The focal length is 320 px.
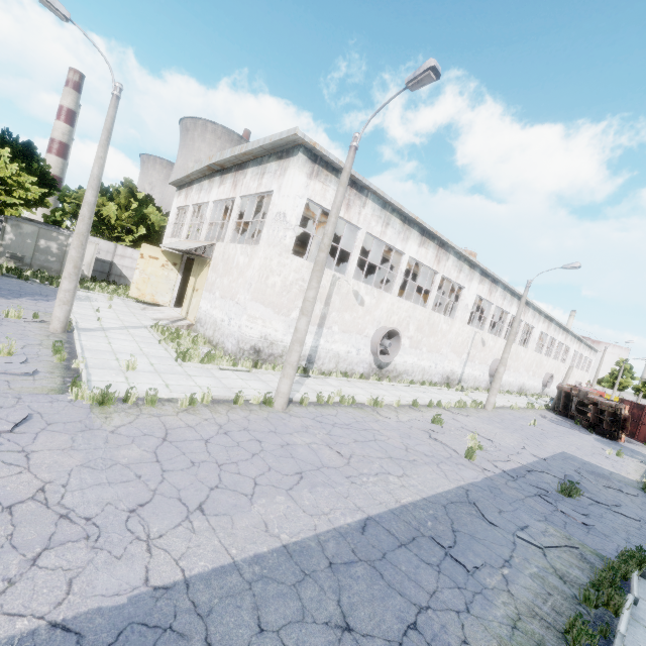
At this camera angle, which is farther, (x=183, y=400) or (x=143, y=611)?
(x=183, y=400)

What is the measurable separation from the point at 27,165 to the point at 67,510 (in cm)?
3144

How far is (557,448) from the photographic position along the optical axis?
16.3m

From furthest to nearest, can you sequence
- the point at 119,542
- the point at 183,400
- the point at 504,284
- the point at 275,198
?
the point at 504,284 → the point at 275,198 → the point at 183,400 → the point at 119,542

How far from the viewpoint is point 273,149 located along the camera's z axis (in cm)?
1520

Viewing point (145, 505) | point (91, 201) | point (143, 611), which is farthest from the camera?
point (91, 201)

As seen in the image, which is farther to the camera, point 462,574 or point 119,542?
point 462,574

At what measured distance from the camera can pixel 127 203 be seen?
28.5m

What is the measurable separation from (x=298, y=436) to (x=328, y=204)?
10.8 m

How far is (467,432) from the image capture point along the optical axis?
1417 cm

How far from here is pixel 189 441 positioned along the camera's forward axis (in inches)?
272

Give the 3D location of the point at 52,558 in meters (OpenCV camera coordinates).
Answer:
(-3.04, 2.65, 3.63)

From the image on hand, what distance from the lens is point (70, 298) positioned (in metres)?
11.6

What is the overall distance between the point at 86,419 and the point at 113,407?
32.2 inches

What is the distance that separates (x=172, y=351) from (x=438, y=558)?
11.2 m

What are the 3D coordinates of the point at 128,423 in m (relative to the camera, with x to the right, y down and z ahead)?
(-4.16, 2.15, 6.92)

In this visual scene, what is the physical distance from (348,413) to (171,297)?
672 inches

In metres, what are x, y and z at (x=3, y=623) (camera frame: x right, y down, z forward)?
(-2.90, 2.73, 2.94)

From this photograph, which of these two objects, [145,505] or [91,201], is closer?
[145,505]

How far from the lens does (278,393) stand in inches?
405

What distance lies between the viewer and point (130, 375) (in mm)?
9555

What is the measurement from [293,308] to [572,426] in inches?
984

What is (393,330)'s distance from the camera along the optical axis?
19.9 m
